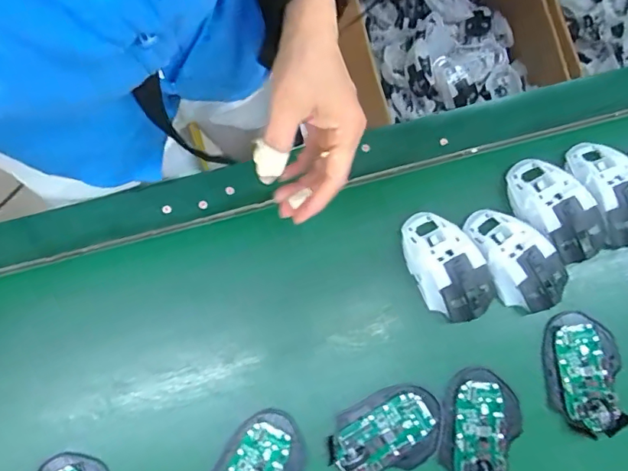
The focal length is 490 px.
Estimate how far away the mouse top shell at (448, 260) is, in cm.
49.0
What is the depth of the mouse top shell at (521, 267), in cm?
49.5
